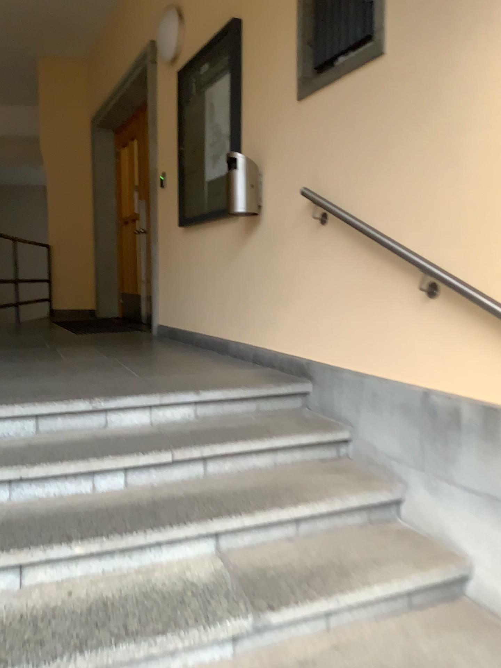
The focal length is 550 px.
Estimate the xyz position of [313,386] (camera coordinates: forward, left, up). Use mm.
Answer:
(2609, -301, -281)

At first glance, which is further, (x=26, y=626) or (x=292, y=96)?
(x=292, y=96)

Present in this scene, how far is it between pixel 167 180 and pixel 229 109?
1.41 m

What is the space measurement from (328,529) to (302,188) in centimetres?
160

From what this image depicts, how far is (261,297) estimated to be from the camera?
10.3 ft

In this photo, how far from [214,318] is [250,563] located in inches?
84.8

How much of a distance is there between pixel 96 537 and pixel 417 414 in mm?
1173

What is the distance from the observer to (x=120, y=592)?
1.63 meters

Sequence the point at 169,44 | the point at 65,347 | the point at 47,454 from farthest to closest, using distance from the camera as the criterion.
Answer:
1. the point at 169,44
2. the point at 65,347
3. the point at 47,454

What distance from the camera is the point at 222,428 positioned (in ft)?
7.68

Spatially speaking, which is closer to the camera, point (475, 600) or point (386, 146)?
point (475, 600)

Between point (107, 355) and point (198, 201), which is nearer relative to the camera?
point (107, 355)

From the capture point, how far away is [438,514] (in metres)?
1.92

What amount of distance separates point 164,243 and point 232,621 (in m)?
3.68

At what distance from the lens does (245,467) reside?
7.15ft

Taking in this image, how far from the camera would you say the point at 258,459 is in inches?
87.0

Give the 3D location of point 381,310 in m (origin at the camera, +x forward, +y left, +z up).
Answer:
(2.24, -0.53, 0.07)

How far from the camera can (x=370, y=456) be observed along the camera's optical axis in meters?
2.28

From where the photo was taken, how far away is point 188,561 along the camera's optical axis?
1794 mm

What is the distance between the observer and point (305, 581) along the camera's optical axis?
171cm

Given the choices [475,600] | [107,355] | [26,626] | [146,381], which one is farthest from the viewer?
[107,355]

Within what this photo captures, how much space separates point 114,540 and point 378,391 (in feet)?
3.68

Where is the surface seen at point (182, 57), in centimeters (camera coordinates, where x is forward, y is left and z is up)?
(430, 52, 210)
